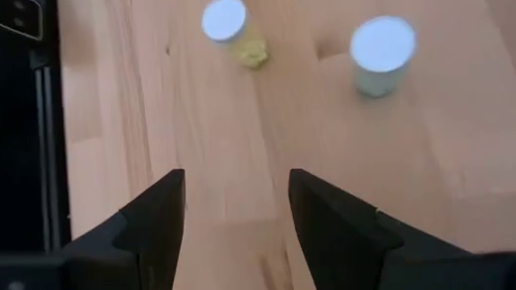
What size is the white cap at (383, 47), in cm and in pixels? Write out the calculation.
Actual span ≈ 2.5 cm
Edges: (383, 16), (383, 72)
Apparent span = 72 − 16 = 56 px
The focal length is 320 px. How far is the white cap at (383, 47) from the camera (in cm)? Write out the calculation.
Distance = focal length × actual span ÷ apparent span = 320 × 2.5 ÷ 56 = 14.3 cm
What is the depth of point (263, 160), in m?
0.210
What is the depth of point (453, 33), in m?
0.176
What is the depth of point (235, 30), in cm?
16.8
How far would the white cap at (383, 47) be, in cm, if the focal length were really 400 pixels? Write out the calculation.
Distance = focal length × actual span ÷ apparent span = 400 × 2.5 ÷ 56 = 17.9 cm
